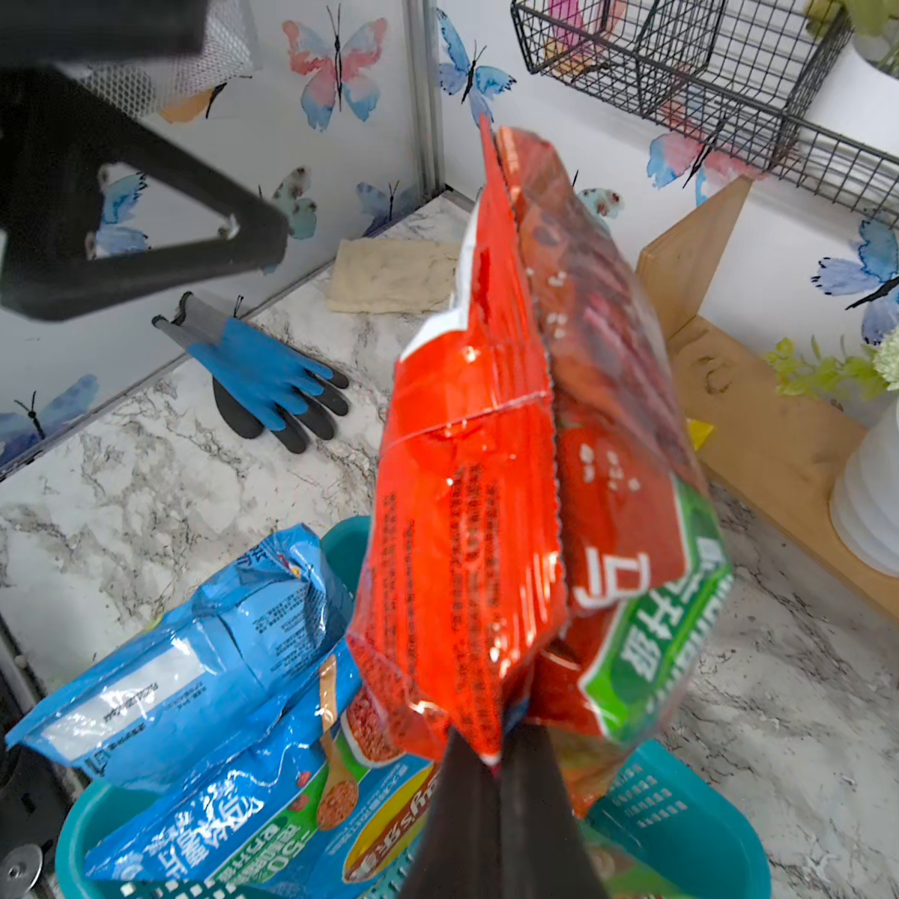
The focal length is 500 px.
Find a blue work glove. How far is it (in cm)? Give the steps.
Location: (278, 391)
Endpoints: (181, 345), (334, 427)
Size in pixels = √((334 - 181)² + (427 - 345)²) = 174 px
Real size ≈ 19.9 cm
Depth = focal length · real size / size in pixels = 500 · 19.9 / 174 = 57.2 cm
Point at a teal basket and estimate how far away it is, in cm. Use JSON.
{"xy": [662, 813], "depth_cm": 33.7}
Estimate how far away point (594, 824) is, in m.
0.38
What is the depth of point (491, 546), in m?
0.07
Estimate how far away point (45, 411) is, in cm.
57.8
